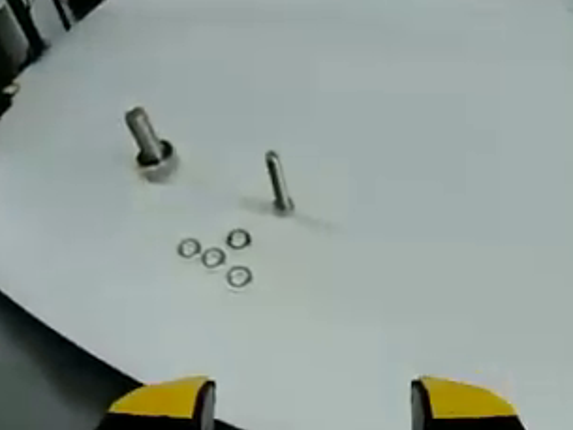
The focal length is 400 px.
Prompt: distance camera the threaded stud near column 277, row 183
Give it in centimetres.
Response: That's 28.4 cm.

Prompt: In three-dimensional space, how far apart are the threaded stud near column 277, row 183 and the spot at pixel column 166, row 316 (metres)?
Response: Close to 0.125 m.

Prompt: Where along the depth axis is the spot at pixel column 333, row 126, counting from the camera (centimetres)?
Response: 35.8 cm from the camera.

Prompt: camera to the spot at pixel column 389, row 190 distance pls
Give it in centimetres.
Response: That's 30.7 cm.

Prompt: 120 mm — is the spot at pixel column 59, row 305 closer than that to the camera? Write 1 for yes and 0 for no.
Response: 0

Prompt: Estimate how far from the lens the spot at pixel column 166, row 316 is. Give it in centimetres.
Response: About 27.0 cm from the camera.

